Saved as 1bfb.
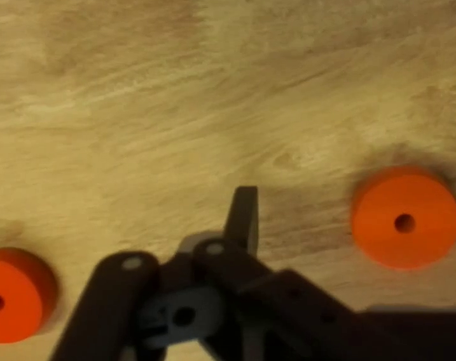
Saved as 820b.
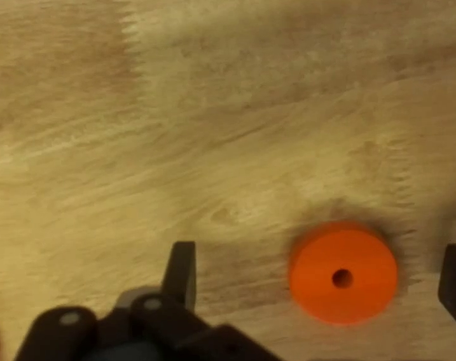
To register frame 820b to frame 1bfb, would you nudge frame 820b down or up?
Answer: up
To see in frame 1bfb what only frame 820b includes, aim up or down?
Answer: up
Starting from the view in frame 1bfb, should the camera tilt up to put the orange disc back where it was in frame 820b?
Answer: yes
